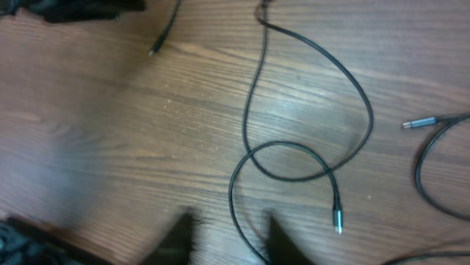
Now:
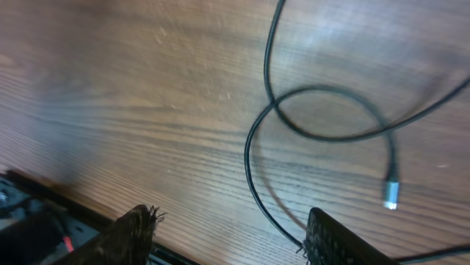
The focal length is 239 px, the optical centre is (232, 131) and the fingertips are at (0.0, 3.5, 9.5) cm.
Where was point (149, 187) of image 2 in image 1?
[147, 226]
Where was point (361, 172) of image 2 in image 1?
[315, 204]
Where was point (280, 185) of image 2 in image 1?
[257, 218]
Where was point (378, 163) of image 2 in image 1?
[326, 197]
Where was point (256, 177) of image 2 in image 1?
[238, 212]
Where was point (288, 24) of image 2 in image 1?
[258, 97]
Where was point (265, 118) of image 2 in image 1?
[244, 164]
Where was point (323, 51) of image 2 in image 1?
[283, 116]
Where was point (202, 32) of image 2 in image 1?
[197, 101]
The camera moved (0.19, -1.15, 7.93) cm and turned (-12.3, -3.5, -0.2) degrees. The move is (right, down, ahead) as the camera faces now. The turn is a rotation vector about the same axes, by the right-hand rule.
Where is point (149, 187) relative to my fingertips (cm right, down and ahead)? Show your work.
In image 1: (147, 226)
Lens distortion: small
With the camera's turn undone = (147, 226) rotated by (12.3, 3.5, 0.2) degrees = (167, 169)
Disparity in x = 167 - 149 = 18 px
Pixels from centre = 167 - 232 = -65 px
Depth = (focal length * move right - pixels from centre * move ahead) / disparity = (239 * 0.19 - (-65) * 7.93) / 18 = (45.41 - (-515.45)) / 18 = 560.86 / 18 = 31.2 cm
Right of the camera = (x - centre x) * depth / focal length = (149 - 232) * 31.2 / 239 = -10.8 cm
Down from the camera = (y - centre y) * depth / focal length = (187 - 131) * 31.2 / 239 = 7.3 cm
From the fingertips = (right, down, depth) - fingertips = (-10.8, 7.3, 31.2) - (0.0, 3.5, 9.5) = (-10.8, 3.8, 21.7) cm
Would closing now pinch that exact spot? no
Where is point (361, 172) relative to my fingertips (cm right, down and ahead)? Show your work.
In image 1: (315, 204)
Lens distortion: small
With the camera's turn undone = (315, 204) rotated by (12.3, 3.5, 0.2) degrees = (328, 152)
Disparity in x = 328 - 361 = -33 px
Pixels from centre = 328 - 232 = 96 px
Depth = (focal length * move right - pixels from centre * move ahead) / disparity = (239 * 0.19 - 96 * 7.93) / (-33) = (45.41 - 761.28) / (-33) = -715.87 / (-33) = 21.7 cm
Right of the camera = (x - centre x) * depth / focal length = (361 - 232) * 21.7 / 239 = 11.7 cm
Down from the camera = (y - centre y) * depth / focal length = (172 - 131) * 21.7 / 239 = 3.7 cm
From the fingertips = (right, down, depth) - fingertips = (11.7, 3.7, 21.7) - (0.0, 3.5, 9.5) = (11.7, 0.2, 12.2) cm
Would closing now pinch that exact spot? no
